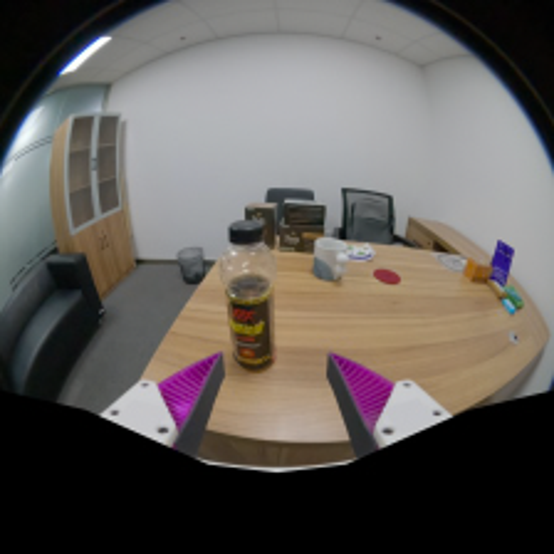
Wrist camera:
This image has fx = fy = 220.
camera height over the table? It's 298 mm up.
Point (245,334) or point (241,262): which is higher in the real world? Point (241,262) is higher.
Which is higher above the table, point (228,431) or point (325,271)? Point (325,271) is higher.
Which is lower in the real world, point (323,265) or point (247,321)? It's point (323,265).
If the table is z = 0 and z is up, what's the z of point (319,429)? Its height is 0 mm.
